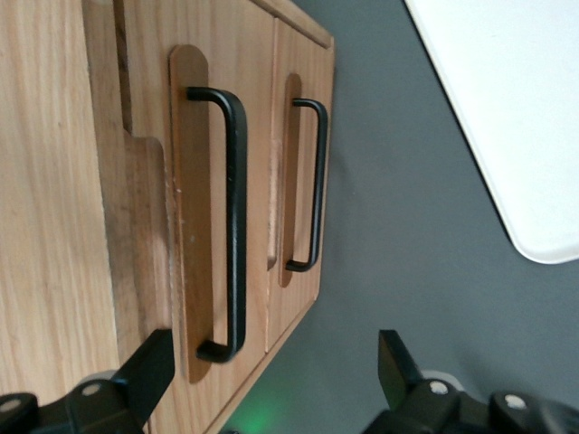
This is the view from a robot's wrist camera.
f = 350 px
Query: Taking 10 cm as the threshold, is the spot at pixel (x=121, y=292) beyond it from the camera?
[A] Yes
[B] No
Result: A
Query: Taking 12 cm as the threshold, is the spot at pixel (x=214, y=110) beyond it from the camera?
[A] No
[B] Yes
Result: B
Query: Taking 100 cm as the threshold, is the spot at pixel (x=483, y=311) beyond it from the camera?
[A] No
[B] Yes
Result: A
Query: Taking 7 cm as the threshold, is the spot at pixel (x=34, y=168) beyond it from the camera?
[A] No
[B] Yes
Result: B
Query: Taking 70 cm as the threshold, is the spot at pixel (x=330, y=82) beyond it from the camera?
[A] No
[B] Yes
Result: A
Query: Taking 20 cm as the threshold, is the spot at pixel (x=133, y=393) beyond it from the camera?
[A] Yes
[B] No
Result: B
